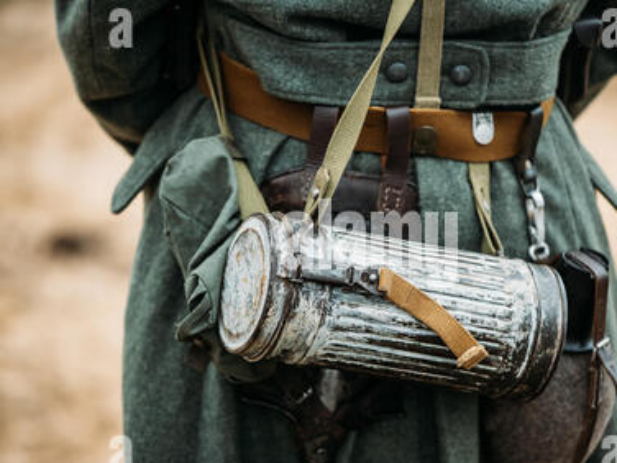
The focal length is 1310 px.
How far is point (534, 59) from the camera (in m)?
1.08
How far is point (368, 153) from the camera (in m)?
1.07
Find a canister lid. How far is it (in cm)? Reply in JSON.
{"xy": [245, 286], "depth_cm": 98.7}
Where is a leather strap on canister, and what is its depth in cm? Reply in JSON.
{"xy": [432, 317], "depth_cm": 98.0}
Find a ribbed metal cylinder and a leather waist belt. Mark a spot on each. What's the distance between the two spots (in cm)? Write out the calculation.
Ribbed metal cylinder: at (383, 325), depth: about 98.7 cm
Leather waist belt: at (374, 130), depth: about 106.4 cm
Offset in the image plane: about 15.5 cm
Depth offset = 106.4 - 98.7 = 7.7 cm
Straight-line distance = sqrt(offset in the image plane^2 + depth offset^2) = sqrt(15.5^2 + 7.7^2) = 17.3 cm
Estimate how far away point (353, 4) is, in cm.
103.4
